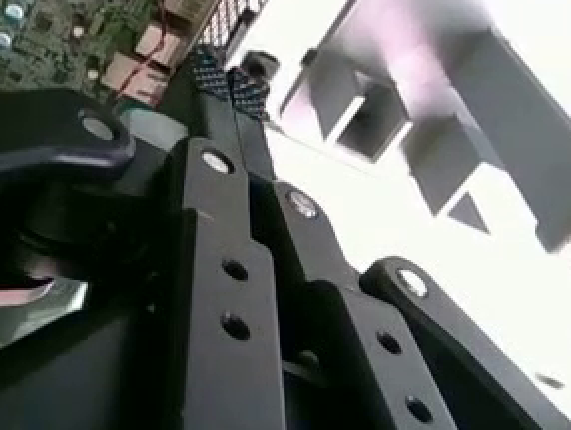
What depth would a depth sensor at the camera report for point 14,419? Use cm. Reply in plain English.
Its depth is about 6.7 cm.
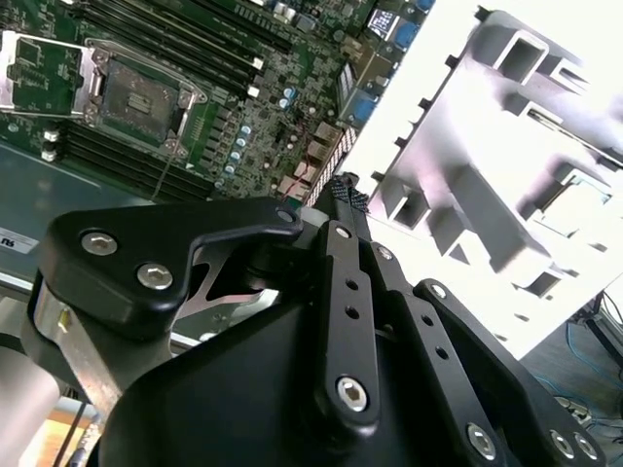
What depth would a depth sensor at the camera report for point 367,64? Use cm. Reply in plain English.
Its depth is about 21.1 cm.
